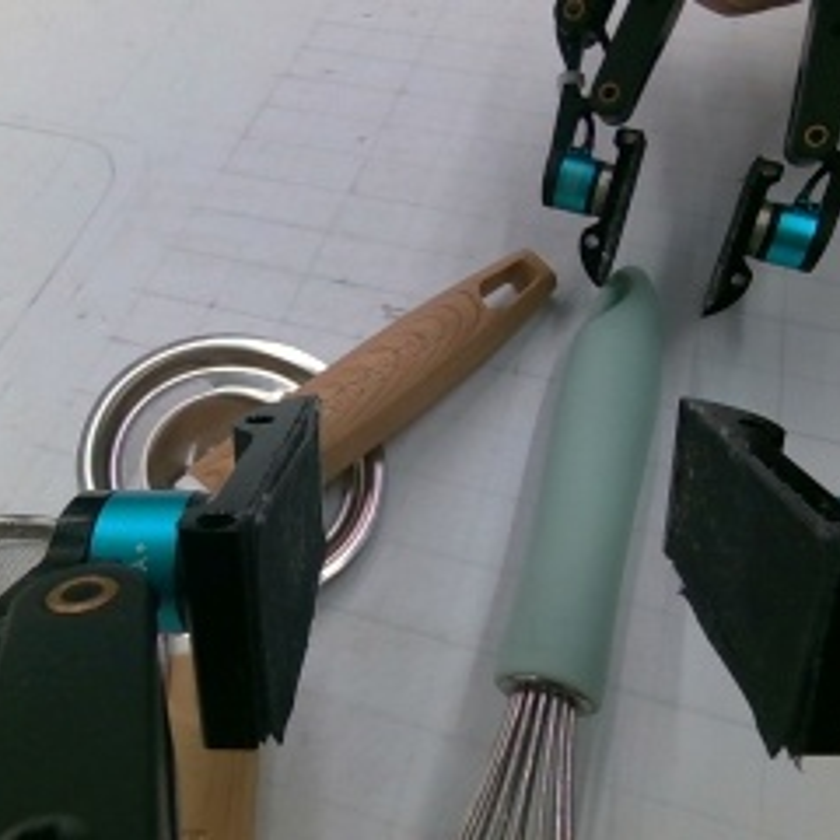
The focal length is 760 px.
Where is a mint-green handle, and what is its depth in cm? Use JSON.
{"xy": [561, 628], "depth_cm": 14.7}
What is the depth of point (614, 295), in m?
0.215
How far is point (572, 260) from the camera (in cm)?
23.7
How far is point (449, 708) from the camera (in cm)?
16.5
